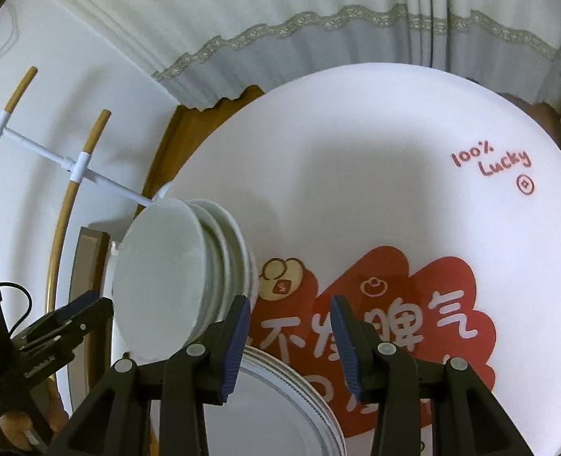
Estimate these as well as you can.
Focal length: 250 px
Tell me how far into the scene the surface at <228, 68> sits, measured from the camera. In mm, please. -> The depth is 1177 mm.
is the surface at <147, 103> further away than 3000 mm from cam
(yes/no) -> No.
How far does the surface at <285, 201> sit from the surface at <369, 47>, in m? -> About 1.044 m apart.
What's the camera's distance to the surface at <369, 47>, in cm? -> I'd estimate 83.3 cm.
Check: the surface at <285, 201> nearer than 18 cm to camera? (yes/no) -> No.
